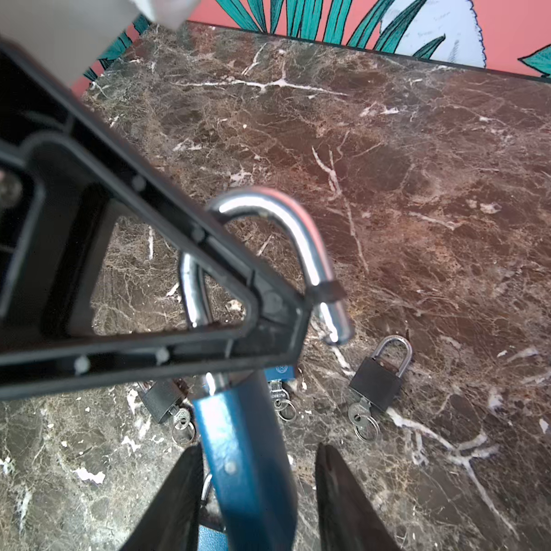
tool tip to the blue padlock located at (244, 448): 1.9 centimeters
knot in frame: false
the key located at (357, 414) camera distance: 24.2 centimeters
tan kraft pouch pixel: not in view
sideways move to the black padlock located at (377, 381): right by 9.7 centimeters
